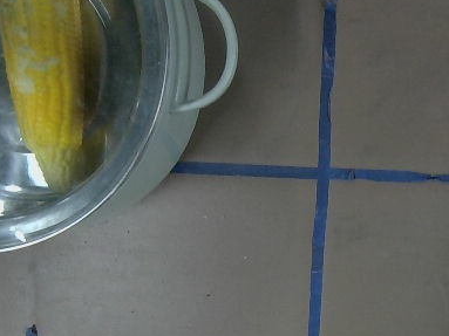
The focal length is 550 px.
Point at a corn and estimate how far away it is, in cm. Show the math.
Position in the image: (42, 59)
Edges: (8, 80), (83, 71)
Size in pixels = √((83 - 8)² + (80 - 71)²) = 76 px
Actual size ≈ 4.6 cm
Depth = focal length · actual size / size in pixels = 550 · 4.6 / 76 = 33.3 cm
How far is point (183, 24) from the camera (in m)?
0.310
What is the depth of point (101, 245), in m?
0.461
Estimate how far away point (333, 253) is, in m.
0.466
